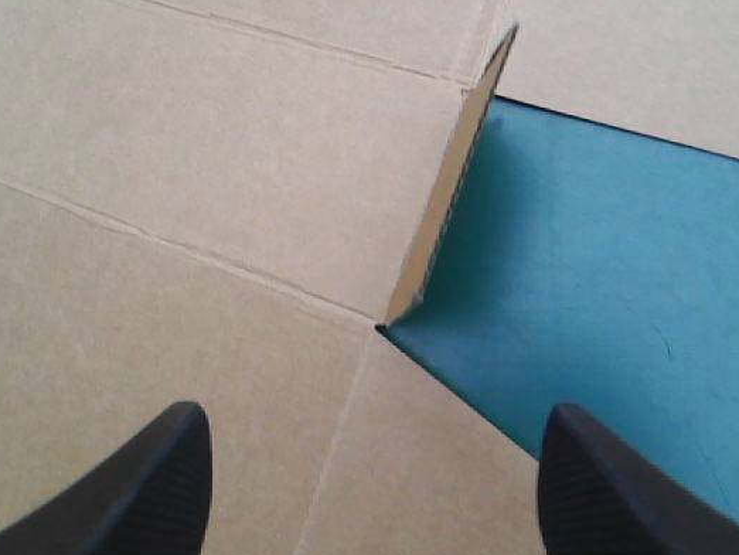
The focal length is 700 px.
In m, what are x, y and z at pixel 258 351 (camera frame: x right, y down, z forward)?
(-0.045, 0.030, 0.285)

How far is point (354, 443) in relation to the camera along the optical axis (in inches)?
10.55

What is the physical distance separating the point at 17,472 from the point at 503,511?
0.204 m

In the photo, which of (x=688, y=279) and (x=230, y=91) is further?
(x=230, y=91)

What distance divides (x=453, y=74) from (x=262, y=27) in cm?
8.8

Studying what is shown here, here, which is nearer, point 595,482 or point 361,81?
point 595,482

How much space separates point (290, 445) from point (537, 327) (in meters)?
0.105

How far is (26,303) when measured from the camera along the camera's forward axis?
31.7 centimetres

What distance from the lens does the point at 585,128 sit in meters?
0.261

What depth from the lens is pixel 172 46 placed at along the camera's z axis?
0.314m

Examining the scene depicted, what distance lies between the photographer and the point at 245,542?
27.4 cm

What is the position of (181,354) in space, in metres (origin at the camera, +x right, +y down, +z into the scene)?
(-0.079, 0.032, 0.294)

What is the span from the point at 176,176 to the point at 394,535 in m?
0.174

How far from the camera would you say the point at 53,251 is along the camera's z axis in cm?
31.7

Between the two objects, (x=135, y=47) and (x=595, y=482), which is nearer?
(x=595, y=482)

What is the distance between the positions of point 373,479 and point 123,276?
13.9 cm

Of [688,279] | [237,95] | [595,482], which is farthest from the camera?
[237,95]

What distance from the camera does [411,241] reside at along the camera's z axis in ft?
0.900

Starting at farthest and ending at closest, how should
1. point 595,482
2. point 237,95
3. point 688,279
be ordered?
point 237,95 → point 688,279 → point 595,482

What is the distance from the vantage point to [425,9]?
0.285m

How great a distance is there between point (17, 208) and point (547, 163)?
0.237 metres

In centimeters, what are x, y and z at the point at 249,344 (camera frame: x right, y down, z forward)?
(-4.9, 2.8, 28.6)

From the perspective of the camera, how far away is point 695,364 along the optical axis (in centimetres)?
24.0
